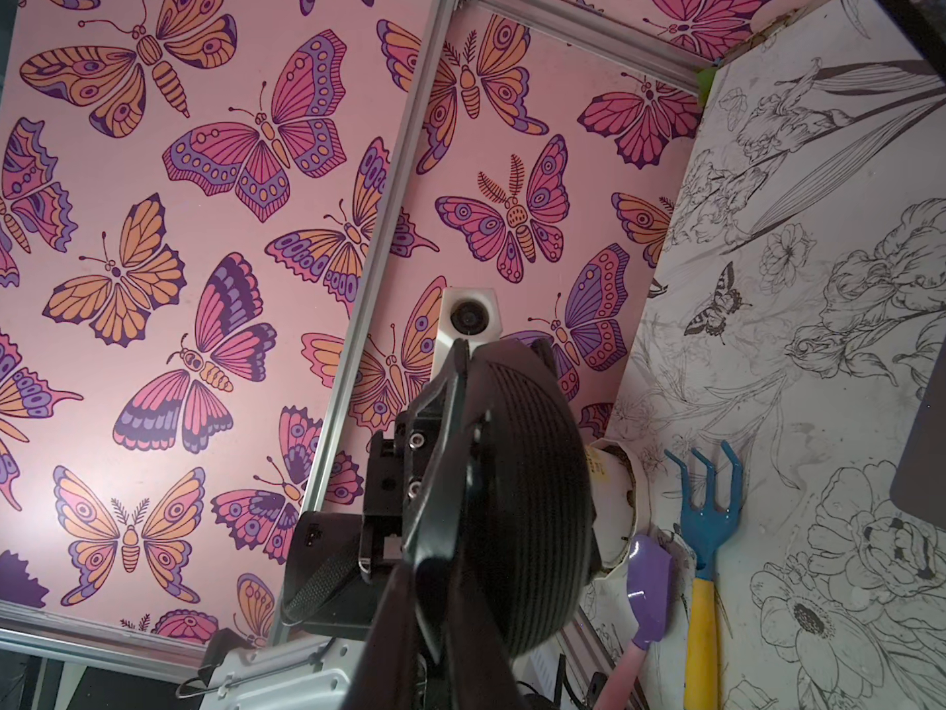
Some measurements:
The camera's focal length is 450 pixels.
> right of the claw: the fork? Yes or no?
yes
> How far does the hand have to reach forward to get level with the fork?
approx. 24.6 cm
